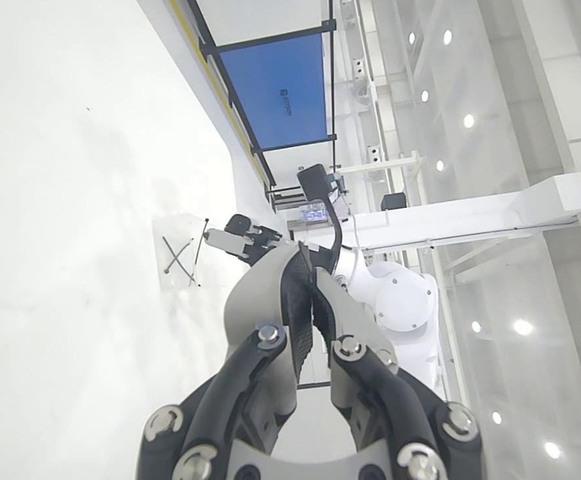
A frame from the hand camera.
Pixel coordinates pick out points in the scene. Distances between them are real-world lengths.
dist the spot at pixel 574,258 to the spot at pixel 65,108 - 2.92 meters.
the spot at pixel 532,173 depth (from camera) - 2.38 meters.
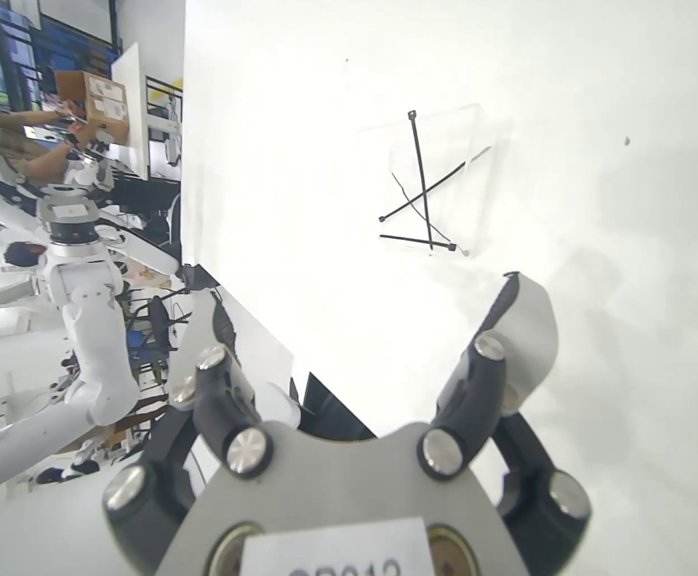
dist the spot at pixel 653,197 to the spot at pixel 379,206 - 0.18 meters.
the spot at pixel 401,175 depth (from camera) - 0.22 meters.
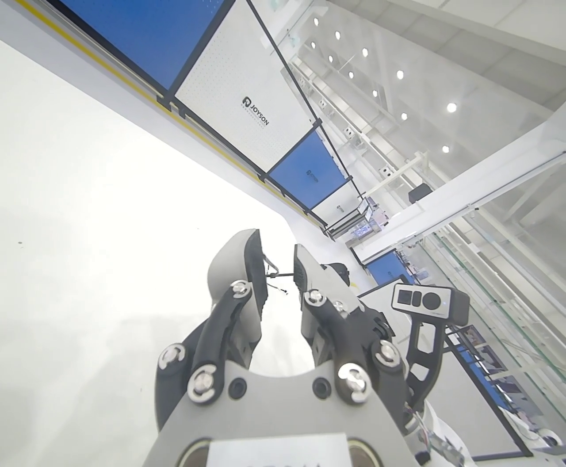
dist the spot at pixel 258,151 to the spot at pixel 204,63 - 0.78 meters.
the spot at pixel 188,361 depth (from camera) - 0.07 meters.
